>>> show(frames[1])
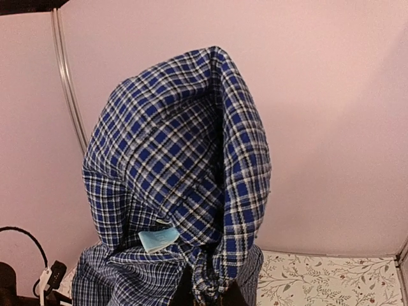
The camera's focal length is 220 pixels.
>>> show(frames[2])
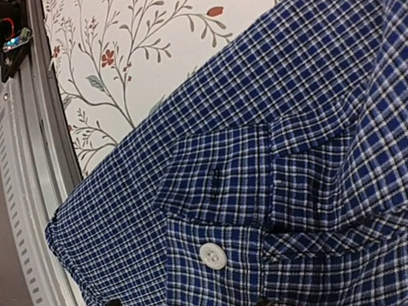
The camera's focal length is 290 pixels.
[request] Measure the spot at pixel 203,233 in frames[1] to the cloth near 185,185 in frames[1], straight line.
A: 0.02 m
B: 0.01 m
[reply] A
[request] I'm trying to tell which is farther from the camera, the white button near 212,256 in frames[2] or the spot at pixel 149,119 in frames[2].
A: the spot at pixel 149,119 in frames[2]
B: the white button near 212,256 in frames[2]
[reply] A
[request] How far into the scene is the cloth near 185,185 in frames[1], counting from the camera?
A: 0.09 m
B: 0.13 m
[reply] A
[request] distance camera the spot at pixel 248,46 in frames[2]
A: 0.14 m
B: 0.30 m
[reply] A
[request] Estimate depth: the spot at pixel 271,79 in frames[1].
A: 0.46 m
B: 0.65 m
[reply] A
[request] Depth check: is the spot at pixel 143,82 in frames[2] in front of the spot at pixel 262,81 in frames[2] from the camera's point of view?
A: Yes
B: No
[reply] B
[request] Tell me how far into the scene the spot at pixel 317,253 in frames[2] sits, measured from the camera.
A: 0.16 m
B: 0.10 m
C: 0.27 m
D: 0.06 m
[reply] B
